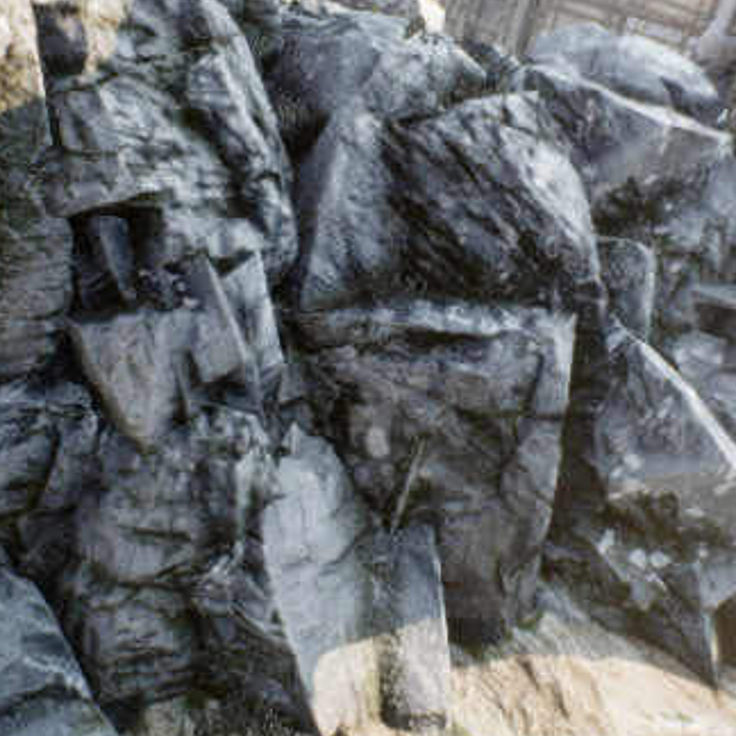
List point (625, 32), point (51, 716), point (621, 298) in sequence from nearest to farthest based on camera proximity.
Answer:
1. point (51, 716)
2. point (621, 298)
3. point (625, 32)

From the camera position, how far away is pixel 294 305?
363 inches

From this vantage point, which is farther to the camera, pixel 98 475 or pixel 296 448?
pixel 296 448

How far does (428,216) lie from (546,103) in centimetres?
312

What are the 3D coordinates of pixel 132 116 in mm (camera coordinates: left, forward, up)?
(2315, 7212, 2536)

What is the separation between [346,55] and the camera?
941 cm

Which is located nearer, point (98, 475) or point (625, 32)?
point (98, 475)

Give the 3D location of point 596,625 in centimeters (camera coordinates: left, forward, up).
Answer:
(-386, 1257, -418)

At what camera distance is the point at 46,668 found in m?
7.74

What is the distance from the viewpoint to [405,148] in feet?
32.2

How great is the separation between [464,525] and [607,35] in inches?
435

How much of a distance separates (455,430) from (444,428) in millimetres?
171

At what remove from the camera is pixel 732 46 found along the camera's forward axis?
15322mm

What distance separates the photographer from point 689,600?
42.0ft

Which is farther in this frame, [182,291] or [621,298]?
[621,298]

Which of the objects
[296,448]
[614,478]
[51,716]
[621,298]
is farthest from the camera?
[621,298]

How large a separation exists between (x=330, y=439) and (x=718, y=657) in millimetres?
8896

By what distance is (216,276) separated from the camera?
8016mm

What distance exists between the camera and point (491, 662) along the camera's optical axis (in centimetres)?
1073

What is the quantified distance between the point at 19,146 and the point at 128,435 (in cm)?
299

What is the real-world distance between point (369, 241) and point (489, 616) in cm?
569

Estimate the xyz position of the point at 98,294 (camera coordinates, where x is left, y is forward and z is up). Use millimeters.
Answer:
(2663, 7609, 808)

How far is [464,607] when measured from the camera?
35.8ft
